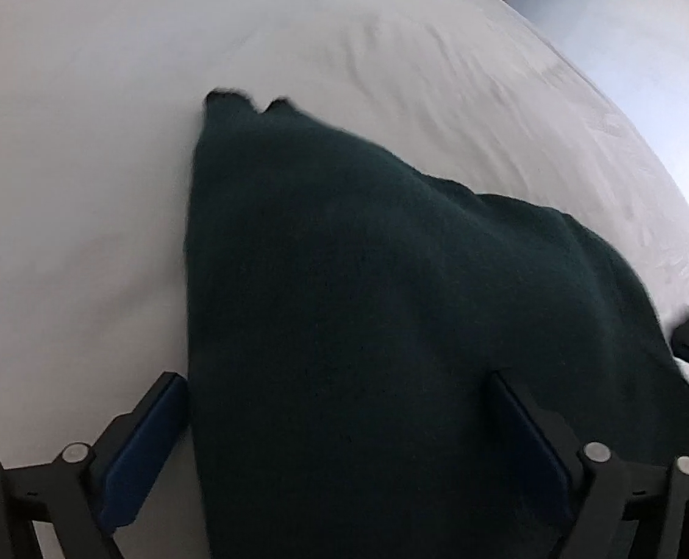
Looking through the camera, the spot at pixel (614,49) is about 44.6 inches away.
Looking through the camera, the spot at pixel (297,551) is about 2.9 inches away.
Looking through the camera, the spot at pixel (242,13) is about 10.4 inches away.
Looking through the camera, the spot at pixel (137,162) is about 5.8 inches away.
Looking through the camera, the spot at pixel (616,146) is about 16.2 inches away.
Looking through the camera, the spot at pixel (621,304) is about 6.2 inches away.
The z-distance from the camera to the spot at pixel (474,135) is 10.1 inches.
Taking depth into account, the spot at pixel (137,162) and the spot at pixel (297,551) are 6.5 inches apart.
